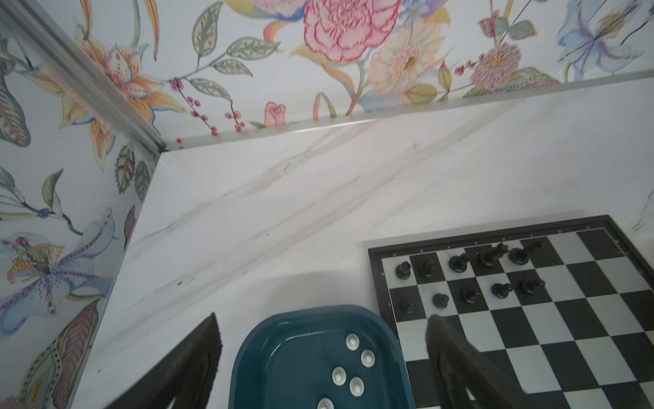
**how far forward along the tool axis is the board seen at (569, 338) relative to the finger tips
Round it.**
0.09 m.

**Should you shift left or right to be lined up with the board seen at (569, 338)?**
Right.

